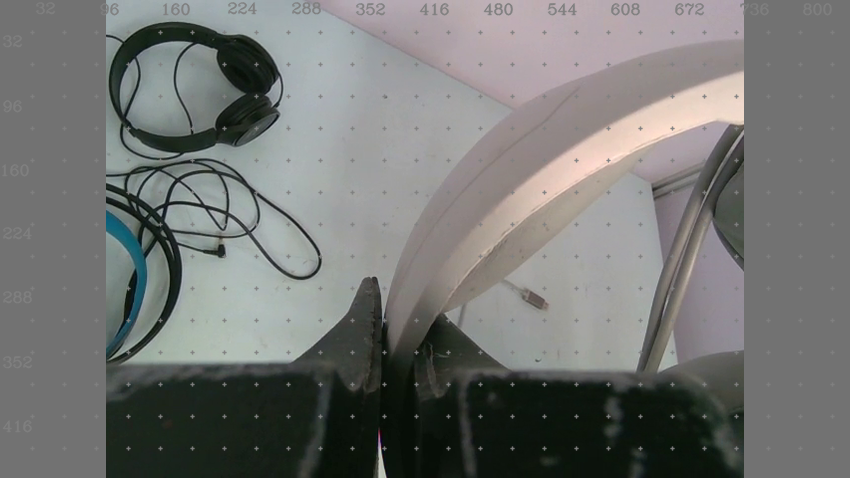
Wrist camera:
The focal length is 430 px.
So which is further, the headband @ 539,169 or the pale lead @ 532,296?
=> Farther: the pale lead
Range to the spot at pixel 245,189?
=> 48.9 centimeters.
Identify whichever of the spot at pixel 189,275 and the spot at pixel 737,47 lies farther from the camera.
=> The spot at pixel 189,275 is further away.
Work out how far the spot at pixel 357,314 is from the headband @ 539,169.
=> Looks like 5.7 centimeters.
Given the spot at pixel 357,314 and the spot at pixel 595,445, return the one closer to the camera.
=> The spot at pixel 595,445, I think.
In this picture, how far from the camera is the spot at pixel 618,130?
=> It's roughly 7.6 centimeters from the lens.
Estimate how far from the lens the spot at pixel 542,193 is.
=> Roughly 8.0 centimeters from the viewpoint.
